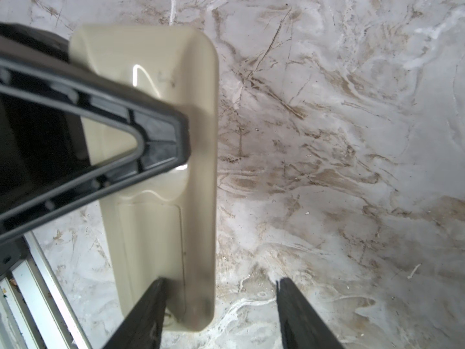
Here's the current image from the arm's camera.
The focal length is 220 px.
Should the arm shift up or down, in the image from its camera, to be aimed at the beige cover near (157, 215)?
Up.
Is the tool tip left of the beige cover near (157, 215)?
No.
